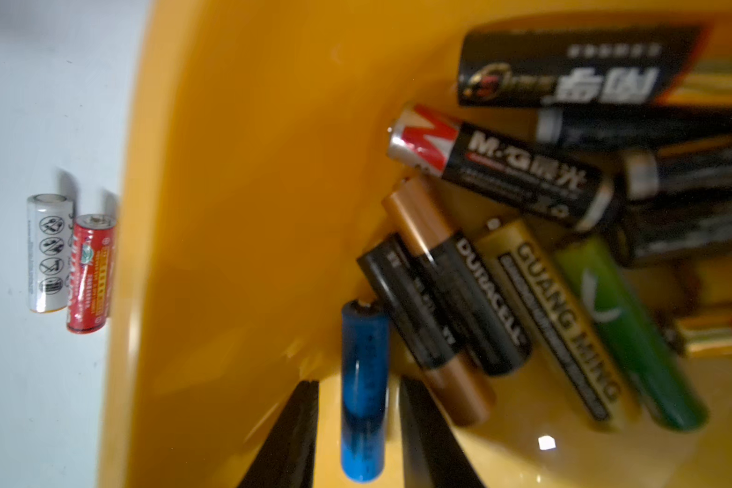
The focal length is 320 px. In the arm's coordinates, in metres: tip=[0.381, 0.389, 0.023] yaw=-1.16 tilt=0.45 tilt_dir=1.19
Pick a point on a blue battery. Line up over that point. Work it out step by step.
Blue battery: pixel (362, 405)
Spot straight below the gripper: (355, 397)
Error right in the image ≈ 0.004 m
Error up in the image ≈ 0.002 m
Image right, in the arm's axes = (cos(yaw), sin(yaw)) = (cos(-1.16), sin(-1.16)) = (0.399, -0.917)
Image up, in the arm's axes = (-sin(yaw), cos(yaw)) = (0.917, 0.399)
Move = error right · image right + error up · image up = 0.004 · (0.399, -0.917) + 0.002 · (0.917, 0.399) = (0.003, -0.003) m
Target = tip + move = (0.381, 0.389) + (0.003, -0.003) = (0.384, 0.386) m
Length of the move = √(0.003² + (-0.003)²) = 0.004 m
Lined up to begin with (within 0.02 m)? 0.004 < 0.02, so yes
